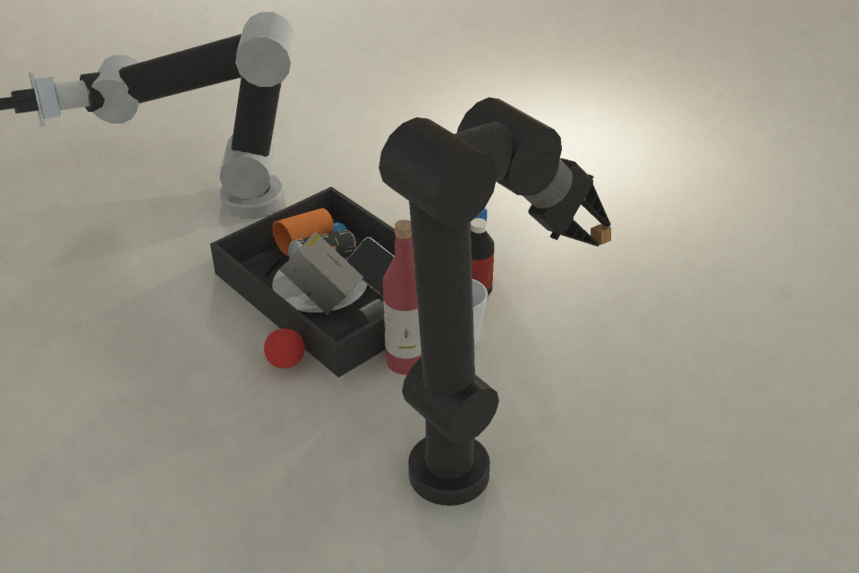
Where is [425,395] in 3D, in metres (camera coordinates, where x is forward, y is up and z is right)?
(1.458, -0.159, -0.006)

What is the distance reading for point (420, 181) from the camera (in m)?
1.172

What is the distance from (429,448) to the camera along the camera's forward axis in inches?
60.40

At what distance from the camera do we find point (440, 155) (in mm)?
1166

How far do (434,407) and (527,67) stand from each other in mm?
1484

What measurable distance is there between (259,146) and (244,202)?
0.444 ft

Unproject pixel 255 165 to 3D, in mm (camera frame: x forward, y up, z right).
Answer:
(2077, 252, -362)

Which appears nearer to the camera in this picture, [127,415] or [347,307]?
[127,415]

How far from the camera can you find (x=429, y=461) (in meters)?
1.554

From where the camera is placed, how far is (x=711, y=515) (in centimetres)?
154.1

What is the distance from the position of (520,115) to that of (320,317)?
2.351 ft

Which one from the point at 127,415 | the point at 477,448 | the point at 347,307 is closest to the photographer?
the point at 477,448

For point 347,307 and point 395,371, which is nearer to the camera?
point 395,371

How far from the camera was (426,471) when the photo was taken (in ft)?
5.132

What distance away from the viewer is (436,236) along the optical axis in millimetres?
1241

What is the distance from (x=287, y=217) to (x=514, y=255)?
0.473m

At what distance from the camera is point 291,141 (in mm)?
2397
